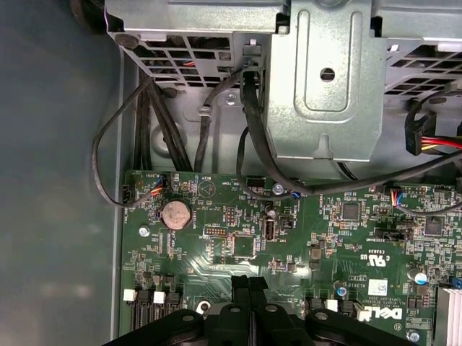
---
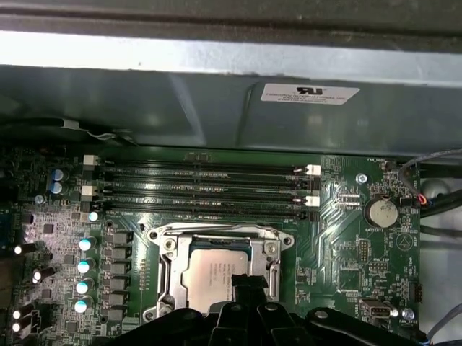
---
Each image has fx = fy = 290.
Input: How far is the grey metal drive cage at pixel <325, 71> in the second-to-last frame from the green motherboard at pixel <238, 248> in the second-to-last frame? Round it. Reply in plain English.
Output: Roughly 5 inches in a straight line.
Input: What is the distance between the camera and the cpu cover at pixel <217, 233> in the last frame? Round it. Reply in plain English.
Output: Maybe 8 inches.
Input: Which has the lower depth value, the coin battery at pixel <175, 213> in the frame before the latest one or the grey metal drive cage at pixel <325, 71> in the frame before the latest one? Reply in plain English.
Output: The grey metal drive cage is closer to the camera.
